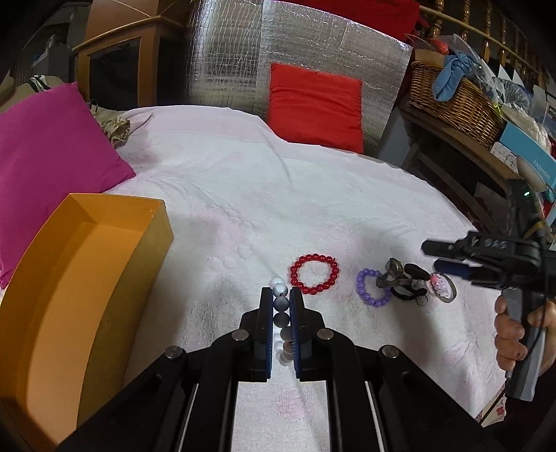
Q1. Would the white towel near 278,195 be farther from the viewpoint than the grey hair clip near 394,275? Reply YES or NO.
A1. YES

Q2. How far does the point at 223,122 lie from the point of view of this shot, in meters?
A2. Estimated at 0.490 m.

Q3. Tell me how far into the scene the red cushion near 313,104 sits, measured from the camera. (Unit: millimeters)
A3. Looks like 698 mm.

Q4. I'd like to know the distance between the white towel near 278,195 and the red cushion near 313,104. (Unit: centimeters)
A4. Just about 56.5 cm.

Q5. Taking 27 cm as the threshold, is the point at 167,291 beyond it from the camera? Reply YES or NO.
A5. NO

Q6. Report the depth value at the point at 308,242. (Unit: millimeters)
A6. 299 mm, roughly.

